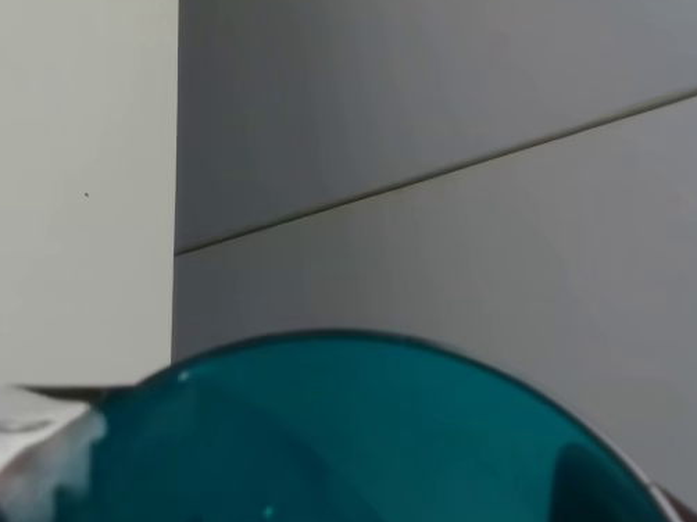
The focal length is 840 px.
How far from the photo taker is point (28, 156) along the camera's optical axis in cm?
29.9

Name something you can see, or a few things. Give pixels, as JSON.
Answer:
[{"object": "teal-blue translucent plastic tumbler", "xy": [339, 471]}]

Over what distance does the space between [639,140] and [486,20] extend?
0.100 m

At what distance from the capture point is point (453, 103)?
422 mm

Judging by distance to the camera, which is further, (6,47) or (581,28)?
(581,28)

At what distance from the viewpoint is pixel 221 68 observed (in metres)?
0.512

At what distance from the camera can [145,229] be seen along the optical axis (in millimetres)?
338

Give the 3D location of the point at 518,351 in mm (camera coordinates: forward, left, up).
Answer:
(380, -75, -40)

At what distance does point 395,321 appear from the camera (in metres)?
0.415

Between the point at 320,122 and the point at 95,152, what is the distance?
0.544 feet

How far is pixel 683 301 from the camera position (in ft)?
1.148

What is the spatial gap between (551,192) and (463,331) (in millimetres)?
75

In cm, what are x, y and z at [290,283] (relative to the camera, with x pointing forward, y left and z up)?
(45.1, 3.1, -1.2)

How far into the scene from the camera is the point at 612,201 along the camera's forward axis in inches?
14.68

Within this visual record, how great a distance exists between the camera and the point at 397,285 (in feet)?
1.373

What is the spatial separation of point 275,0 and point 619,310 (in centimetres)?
27.3
